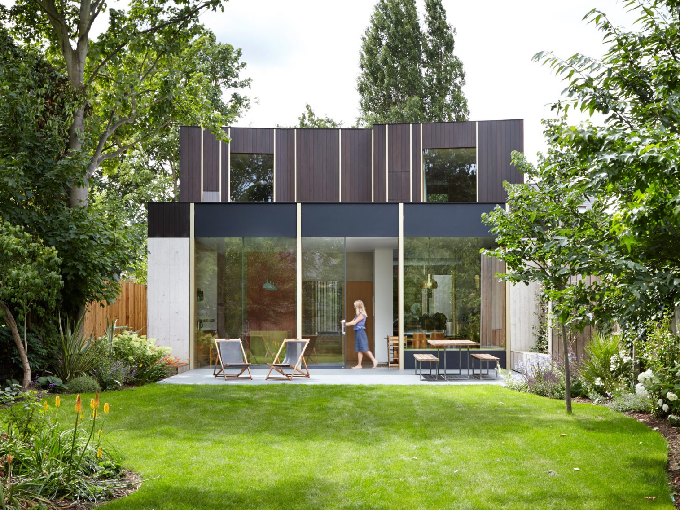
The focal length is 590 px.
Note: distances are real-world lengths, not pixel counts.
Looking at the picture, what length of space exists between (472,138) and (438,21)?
13598mm

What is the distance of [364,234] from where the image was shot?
42.4ft

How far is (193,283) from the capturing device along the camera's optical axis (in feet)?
42.4

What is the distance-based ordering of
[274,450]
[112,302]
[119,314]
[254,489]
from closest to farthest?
[254,489] < [274,450] < [112,302] < [119,314]

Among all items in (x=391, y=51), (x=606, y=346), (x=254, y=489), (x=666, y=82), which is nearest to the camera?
(x=666, y=82)

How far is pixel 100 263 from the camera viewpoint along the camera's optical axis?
10.1 m

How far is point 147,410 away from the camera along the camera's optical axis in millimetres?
8014

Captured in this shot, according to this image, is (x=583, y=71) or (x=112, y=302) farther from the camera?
(x=112, y=302)

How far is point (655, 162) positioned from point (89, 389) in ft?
29.2

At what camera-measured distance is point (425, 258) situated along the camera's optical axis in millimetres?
13026

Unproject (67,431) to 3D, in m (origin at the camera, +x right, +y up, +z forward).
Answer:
(-2.37, -1.54, 5.23)

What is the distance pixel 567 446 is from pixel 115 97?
1024 centimetres

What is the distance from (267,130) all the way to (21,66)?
694 cm

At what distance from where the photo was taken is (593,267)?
172 inches

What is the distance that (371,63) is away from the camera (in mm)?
26722

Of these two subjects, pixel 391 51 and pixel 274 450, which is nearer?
pixel 274 450

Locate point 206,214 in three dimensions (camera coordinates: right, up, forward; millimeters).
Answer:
(-2918, 881, 13071)

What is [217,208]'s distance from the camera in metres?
13.1

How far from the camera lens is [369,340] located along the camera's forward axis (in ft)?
45.8

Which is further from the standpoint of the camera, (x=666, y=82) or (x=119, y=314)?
(x=119, y=314)

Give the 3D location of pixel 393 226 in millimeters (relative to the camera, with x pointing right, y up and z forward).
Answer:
(1181, 624, 12943)

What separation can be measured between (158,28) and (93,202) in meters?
4.44

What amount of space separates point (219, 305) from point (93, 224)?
359 centimetres
